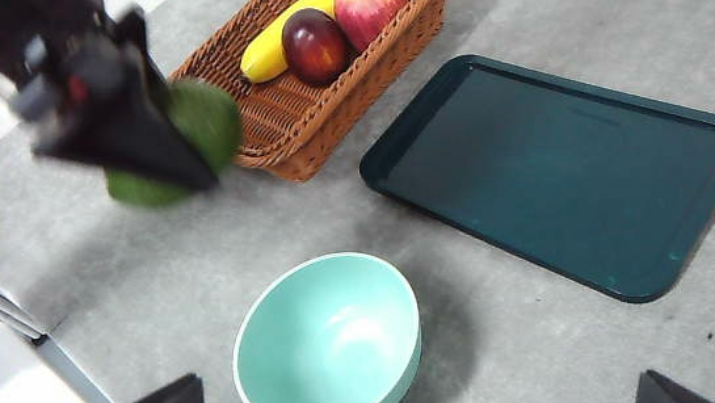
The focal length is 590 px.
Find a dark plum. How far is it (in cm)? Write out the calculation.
Pixel: (314, 45)
Edge pixels: (290, 70), (336, 23)
Size in the image = √((336 - 290)² + (70 - 23)²) = 66 px
Real size ≈ 6.1 cm
Distance = focal length × real size / size in the image = 590 × 6.1 / 66 = 54.5 cm
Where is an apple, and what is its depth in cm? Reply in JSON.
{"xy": [370, 5], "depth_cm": 52.6}
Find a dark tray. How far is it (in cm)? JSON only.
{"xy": [555, 172], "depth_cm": 44.8}
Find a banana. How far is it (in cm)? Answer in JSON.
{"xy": [272, 40], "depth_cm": 56.9}
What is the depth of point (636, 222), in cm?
40.4
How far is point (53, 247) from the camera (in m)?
0.57
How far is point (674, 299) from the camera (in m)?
0.37
